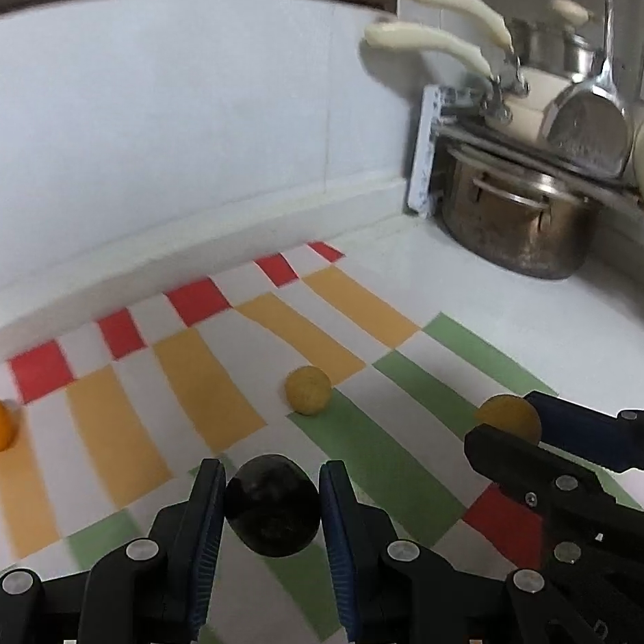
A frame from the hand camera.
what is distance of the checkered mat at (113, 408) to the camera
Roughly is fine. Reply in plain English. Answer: Along the camera's viewing axis, the checkered mat at (113, 408) is 26 centimeters out.
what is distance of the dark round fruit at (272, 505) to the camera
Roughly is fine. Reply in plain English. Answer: Along the camera's viewing axis, the dark round fruit at (272, 505) is 11 centimeters out.
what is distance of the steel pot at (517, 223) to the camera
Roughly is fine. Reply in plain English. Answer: Along the camera's viewing axis, the steel pot at (517, 223) is 36 centimeters out.
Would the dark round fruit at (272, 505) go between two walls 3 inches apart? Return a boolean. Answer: true
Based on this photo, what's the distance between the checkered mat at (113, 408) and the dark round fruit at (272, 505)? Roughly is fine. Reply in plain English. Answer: The distance from the checkered mat at (113, 408) to the dark round fruit at (272, 505) is 18 centimeters.
